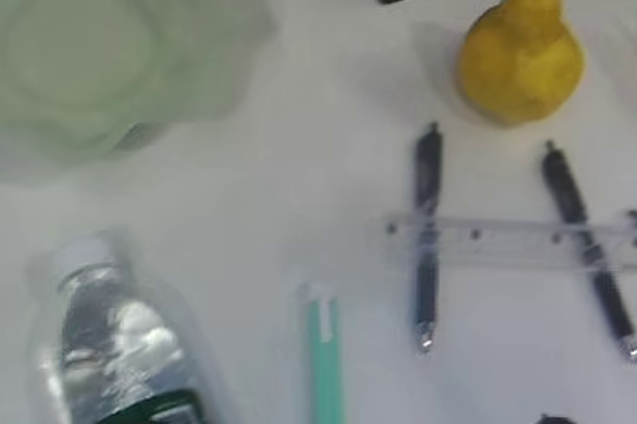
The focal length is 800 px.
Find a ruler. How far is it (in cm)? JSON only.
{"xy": [513, 242], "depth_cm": 47.6}
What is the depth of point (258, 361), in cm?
43.4
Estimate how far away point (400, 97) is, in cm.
51.2
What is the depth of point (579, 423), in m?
0.444
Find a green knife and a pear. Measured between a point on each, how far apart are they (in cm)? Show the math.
Green knife: pixel (327, 403), depth ≈ 42.4 cm
Pear: pixel (520, 53), depth ≈ 46.3 cm
Gap across the image ≈ 22.4 cm
Depth gap = 46.3 - 42.4 = 3.9 cm
Total distance = √(gap across the image² + depth gap²) = √(22.4² + 3.9²) = 22.7 cm
